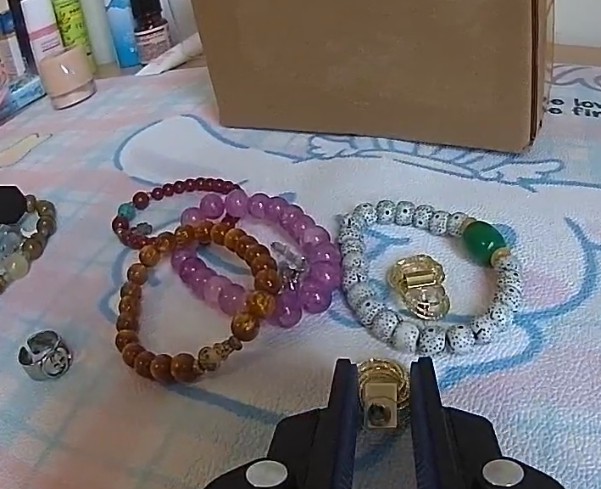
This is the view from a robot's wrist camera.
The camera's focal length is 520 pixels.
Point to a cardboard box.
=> (x=374, y=18)
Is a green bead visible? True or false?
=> true
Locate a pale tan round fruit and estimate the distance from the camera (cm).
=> not visible
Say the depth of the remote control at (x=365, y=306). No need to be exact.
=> not in the image
